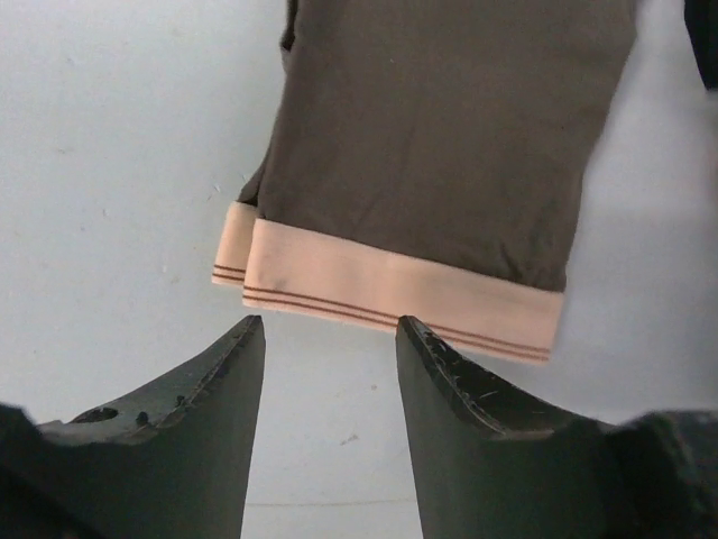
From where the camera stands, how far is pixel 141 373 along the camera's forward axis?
20.2 centimetres

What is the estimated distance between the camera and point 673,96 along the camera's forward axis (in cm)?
26.4

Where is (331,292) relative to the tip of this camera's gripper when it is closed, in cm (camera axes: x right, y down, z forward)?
(-0.3, -0.8, 5.6)

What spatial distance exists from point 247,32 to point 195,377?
0.582ft

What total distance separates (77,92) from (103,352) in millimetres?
111

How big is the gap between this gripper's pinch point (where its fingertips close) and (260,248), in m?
0.062

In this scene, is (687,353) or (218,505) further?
(687,353)

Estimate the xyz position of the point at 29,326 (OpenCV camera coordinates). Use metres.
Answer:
(-0.138, 0.024, 0.192)

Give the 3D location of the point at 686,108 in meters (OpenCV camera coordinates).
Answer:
(0.174, -0.086, 0.266)

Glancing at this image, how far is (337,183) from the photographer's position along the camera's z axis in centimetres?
20.9

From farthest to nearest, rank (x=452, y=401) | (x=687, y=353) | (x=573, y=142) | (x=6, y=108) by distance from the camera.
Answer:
1. (x=687, y=353)
2. (x=573, y=142)
3. (x=6, y=108)
4. (x=452, y=401)

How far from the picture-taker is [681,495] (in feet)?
0.113

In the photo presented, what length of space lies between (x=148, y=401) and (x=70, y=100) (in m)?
0.173

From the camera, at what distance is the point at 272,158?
0.655 ft

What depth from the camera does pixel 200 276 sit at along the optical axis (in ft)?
0.683

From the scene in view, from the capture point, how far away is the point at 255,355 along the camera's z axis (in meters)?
0.126

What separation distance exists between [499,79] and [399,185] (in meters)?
0.071

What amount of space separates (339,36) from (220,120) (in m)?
0.064

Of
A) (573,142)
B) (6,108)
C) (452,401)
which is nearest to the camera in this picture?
(452,401)

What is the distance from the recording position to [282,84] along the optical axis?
0.713 ft

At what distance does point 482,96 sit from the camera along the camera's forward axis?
22.2cm

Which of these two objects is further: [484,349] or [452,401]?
[484,349]

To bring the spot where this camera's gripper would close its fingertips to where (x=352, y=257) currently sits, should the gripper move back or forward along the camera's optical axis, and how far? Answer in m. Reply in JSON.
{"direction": "forward", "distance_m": 0.058}

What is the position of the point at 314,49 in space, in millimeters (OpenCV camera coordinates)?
(-20, -95, 209)

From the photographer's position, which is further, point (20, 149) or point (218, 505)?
point (20, 149)

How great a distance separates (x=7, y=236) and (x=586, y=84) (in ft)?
0.875

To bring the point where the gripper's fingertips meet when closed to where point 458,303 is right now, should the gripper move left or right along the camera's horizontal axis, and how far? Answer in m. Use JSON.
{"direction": "right", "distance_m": 0.053}
